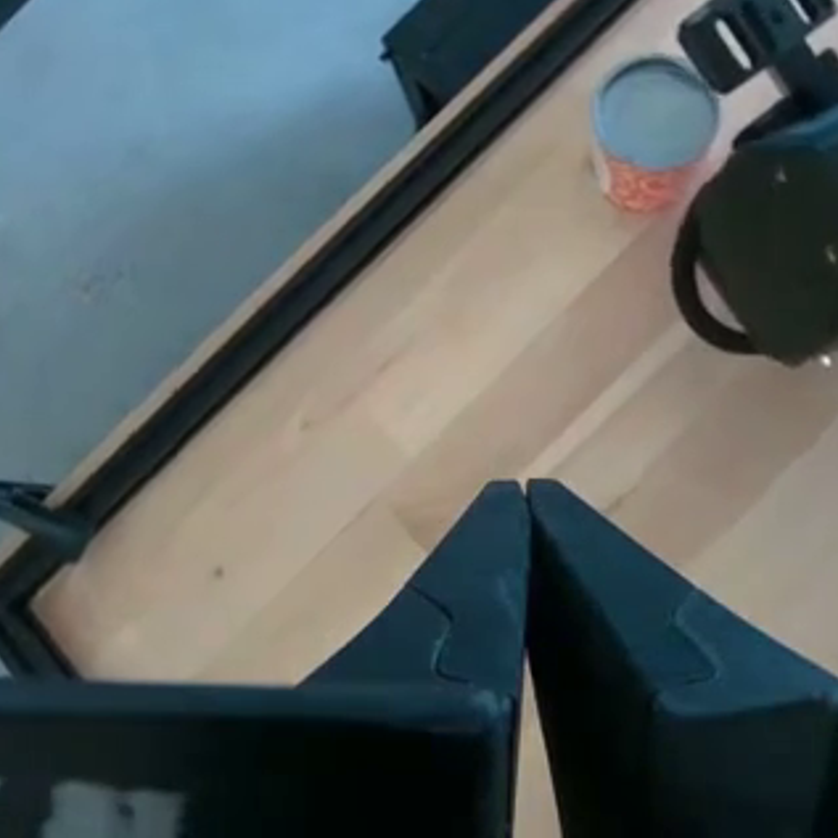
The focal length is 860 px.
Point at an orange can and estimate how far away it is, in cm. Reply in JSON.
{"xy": [656, 107], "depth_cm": 43.2}
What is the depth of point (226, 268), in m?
1.441
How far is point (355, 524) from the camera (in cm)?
47.0
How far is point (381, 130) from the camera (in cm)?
144.6
